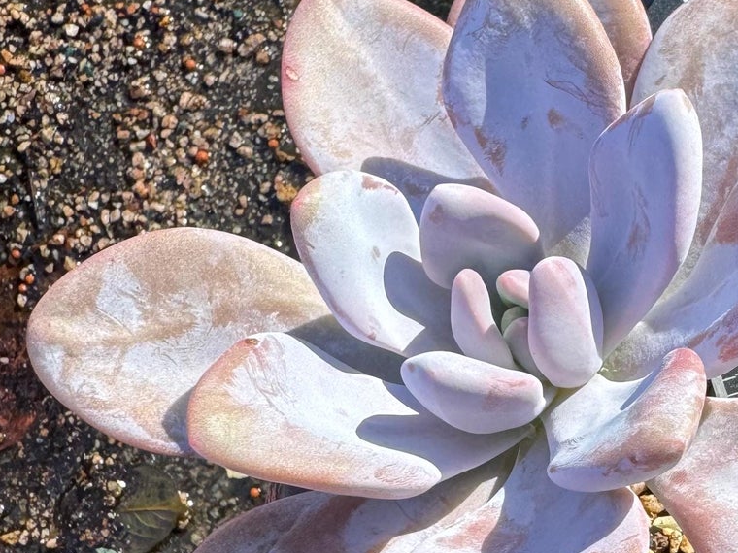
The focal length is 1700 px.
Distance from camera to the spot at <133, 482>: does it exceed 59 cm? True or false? False.
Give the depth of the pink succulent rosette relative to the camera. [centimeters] I'd say 22.8 cm.
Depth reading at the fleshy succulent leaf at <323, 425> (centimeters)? Roughly 21.9 cm from the viewpoint.
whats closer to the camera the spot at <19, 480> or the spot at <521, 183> The spot at <521, 183>, by the look of it.
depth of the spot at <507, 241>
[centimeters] 23.1 cm, roughly.
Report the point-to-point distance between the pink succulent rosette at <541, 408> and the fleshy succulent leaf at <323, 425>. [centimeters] 2.9 cm
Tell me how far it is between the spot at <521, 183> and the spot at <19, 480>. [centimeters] About 14.6 cm apart.
